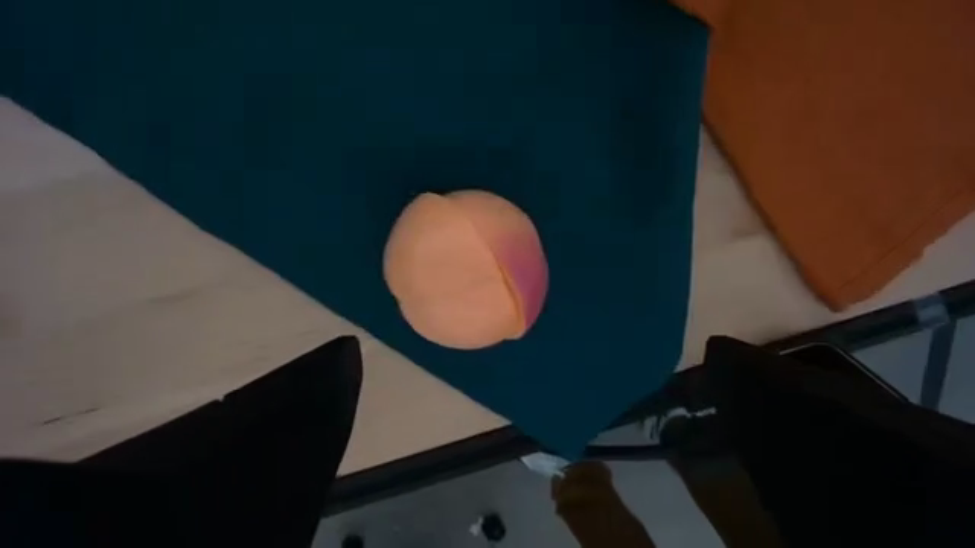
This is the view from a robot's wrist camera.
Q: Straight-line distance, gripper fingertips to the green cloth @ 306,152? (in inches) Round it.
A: The Euclidean distance from the gripper fingertips to the green cloth @ 306,152 is 4 inches.
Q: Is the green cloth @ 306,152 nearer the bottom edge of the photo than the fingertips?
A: No.
